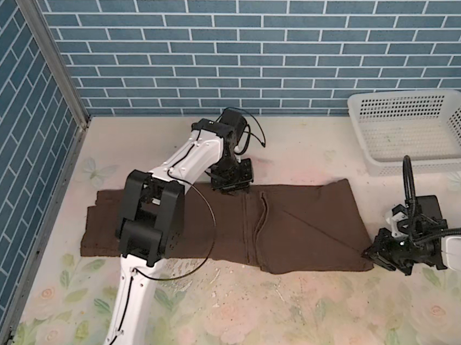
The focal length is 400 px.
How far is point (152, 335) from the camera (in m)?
0.831
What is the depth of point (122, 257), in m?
0.637
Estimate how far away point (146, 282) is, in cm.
63.3
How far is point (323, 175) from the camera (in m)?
1.101
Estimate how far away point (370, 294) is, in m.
0.892
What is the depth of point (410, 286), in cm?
90.0
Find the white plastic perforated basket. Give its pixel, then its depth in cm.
(399, 132), 119.9 cm
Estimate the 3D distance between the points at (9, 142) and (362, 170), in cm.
87.7
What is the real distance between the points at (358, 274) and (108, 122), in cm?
84.6
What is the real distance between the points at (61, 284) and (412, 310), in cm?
78.1
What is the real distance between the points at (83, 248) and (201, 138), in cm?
41.3
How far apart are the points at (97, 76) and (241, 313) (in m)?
0.770
